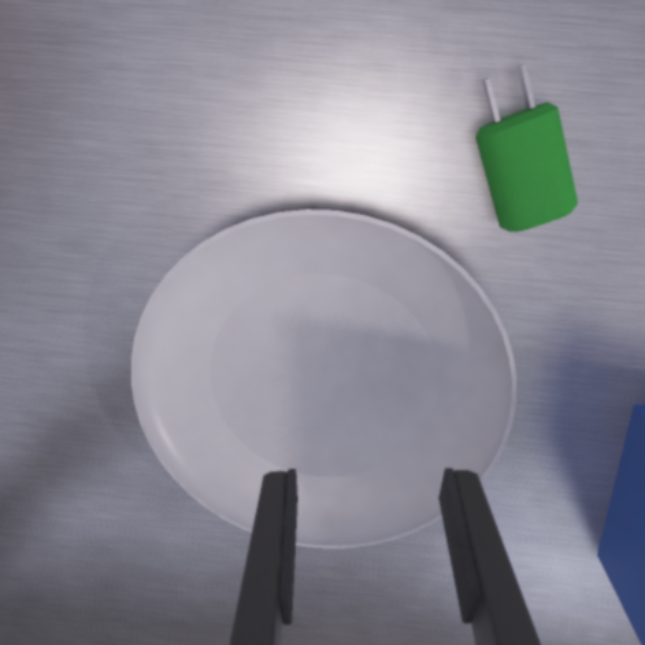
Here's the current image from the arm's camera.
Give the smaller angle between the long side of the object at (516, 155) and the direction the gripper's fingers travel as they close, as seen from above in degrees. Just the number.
69
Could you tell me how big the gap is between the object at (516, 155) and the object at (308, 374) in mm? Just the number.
22
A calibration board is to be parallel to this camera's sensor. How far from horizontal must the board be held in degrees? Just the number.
23
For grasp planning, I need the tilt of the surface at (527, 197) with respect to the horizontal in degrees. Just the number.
2
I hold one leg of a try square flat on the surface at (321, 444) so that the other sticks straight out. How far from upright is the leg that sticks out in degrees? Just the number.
0
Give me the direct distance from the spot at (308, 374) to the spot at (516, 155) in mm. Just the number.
130
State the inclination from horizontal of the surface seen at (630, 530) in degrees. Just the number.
90
